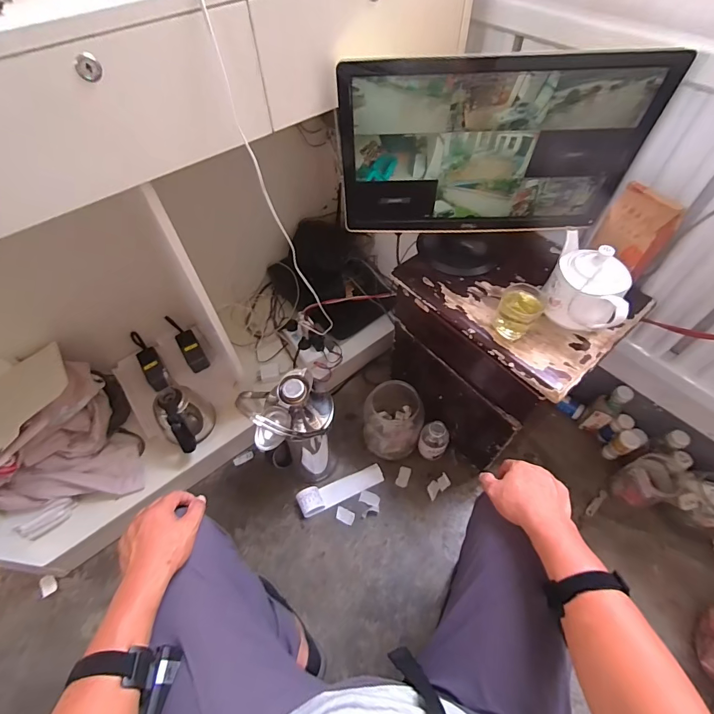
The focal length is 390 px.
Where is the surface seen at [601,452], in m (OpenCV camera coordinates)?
(0.692, 0.269, 1.096)

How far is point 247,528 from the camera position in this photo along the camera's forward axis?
39.71 inches

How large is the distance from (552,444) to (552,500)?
2.162ft

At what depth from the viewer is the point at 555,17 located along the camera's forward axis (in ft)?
2.170

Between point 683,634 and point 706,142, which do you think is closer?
point 706,142

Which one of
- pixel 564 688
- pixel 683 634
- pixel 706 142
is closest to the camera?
pixel 564 688

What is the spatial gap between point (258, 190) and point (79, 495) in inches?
35.69

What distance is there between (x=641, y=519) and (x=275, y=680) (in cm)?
96.0

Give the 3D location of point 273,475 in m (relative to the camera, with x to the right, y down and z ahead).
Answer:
(-0.231, 0.329, 1.073)

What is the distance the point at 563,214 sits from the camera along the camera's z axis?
0.761 m

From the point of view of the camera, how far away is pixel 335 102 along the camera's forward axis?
1.932 ft

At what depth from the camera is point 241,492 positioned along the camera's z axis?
1.062m

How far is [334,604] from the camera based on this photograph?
895 mm

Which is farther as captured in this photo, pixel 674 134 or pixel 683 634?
pixel 683 634

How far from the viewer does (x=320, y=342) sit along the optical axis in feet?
3.681

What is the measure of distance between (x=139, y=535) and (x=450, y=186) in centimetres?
73.5

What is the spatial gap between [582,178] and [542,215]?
0.287ft

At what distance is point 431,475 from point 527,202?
2.305ft

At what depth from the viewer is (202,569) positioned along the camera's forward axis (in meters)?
0.536

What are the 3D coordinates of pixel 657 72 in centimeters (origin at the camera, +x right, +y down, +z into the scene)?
(42.2, -39.9, 54.3)

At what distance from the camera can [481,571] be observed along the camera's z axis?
0.529 m

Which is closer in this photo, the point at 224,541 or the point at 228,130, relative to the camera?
the point at 228,130

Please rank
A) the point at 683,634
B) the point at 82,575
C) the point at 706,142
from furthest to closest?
the point at 82,575 → the point at 683,634 → the point at 706,142
